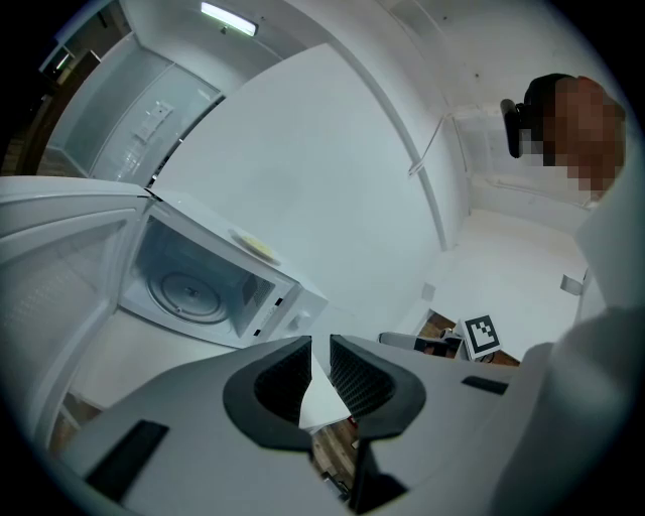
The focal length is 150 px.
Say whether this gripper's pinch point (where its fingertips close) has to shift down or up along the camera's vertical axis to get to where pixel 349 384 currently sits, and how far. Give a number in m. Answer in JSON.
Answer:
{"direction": "down", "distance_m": 0.026}

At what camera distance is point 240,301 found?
1.424ft

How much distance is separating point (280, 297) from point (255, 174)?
0.52 metres

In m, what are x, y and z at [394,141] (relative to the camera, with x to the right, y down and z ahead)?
(0.491, -0.801, 0.817)

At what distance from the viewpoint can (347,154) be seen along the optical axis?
27.96 inches

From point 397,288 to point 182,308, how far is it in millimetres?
1494

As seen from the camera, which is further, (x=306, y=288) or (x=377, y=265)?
(x=377, y=265)

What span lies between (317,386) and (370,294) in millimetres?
856

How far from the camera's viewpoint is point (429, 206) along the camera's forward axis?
121.1cm

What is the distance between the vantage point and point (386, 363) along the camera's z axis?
0.06m

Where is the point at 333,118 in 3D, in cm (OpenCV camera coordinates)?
(5.8, -72.2, 60.9)

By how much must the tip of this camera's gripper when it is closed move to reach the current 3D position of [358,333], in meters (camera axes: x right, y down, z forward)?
(0.319, 0.600, 1.157)

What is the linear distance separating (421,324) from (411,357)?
6.996 feet

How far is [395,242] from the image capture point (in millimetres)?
1108

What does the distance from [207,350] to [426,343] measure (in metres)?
0.45

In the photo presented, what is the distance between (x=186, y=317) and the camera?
26.8cm

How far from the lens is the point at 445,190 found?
1204 millimetres

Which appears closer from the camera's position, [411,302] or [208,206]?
[208,206]

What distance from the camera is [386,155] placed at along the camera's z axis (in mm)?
824

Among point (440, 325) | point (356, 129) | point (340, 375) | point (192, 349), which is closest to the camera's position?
point (340, 375)

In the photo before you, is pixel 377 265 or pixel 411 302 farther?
pixel 411 302

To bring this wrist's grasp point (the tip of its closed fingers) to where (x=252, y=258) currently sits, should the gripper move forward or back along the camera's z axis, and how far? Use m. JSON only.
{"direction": "forward", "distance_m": 0.176}

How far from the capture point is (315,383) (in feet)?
1.37

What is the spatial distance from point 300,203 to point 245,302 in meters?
0.50

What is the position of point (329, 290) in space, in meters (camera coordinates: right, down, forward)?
(0.046, 0.192, 0.941)

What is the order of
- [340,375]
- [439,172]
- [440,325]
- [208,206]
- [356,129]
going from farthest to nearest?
1. [440,325]
2. [439,172]
3. [356,129]
4. [208,206]
5. [340,375]

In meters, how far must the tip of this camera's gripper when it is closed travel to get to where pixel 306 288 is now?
0.25
